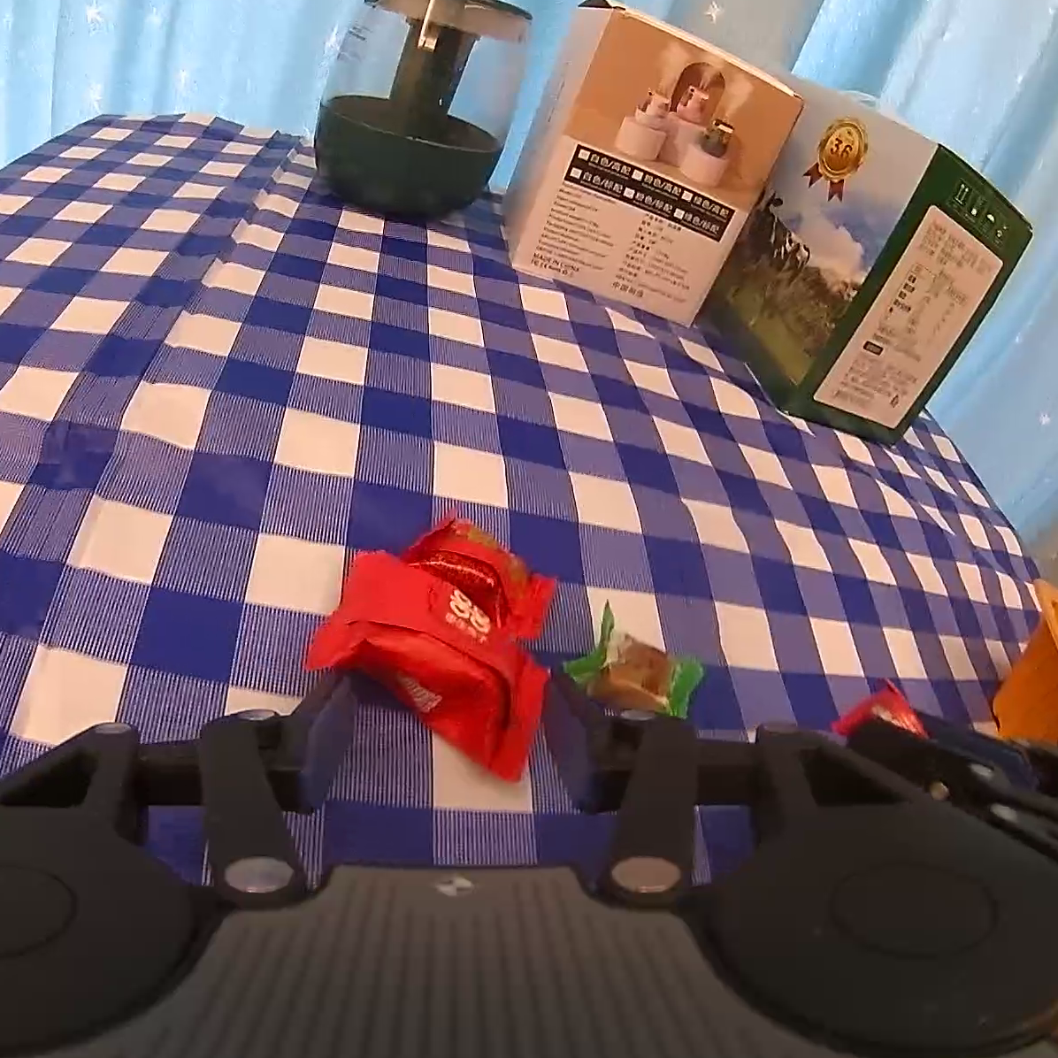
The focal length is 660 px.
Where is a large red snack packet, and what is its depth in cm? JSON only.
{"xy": [444, 664], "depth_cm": 16.4}
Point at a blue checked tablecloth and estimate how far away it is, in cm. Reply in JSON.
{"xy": [205, 409], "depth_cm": 22.5}
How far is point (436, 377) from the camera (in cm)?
28.1
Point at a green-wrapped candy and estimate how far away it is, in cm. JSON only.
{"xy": [634, 670], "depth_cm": 19.4}
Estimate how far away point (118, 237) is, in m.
0.291
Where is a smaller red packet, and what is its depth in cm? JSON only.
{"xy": [471, 559], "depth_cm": 20.0}
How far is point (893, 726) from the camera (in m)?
0.154
